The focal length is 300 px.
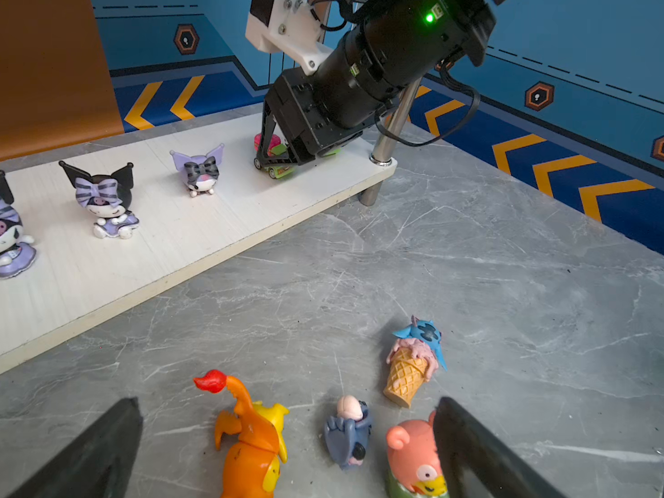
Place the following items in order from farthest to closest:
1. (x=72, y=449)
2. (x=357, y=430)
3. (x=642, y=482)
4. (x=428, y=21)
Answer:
1. (x=642, y=482)
2. (x=357, y=430)
3. (x=428, y=21)
4. (x=72, y=449)

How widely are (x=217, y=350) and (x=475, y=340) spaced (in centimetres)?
26.2

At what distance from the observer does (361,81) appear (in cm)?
22.8

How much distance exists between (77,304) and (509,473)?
0.251m

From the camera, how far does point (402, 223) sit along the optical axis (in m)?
0.450

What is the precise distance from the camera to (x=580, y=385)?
1.117 feet

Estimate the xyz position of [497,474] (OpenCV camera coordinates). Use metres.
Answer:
(0.036, 0.047, 0.076)

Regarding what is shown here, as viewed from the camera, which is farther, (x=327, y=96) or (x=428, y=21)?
(x=327, y=96)

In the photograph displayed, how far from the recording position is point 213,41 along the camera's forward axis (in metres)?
0.519

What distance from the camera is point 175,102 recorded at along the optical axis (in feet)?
1.722

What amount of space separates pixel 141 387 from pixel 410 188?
0.444 m

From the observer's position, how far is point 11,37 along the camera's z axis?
1.050 ft

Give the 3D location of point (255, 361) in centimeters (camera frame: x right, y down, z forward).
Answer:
(-7.0, 9.4, 26.7)

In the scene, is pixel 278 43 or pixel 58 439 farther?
pixel 278 43

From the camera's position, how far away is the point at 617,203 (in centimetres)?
61.0

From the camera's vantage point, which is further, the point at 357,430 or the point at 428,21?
the point at 357,430

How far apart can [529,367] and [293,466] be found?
25.2 centimetres

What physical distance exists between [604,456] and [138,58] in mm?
715

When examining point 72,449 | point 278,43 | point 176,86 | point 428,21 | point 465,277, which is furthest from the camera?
point 176,86

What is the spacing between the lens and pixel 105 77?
16.48 inches

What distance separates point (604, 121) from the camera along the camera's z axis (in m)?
0.579

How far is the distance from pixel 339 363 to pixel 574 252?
40.3 centimetres

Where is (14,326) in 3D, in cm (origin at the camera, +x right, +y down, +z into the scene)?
(-21.1, 4.9, 17.4)
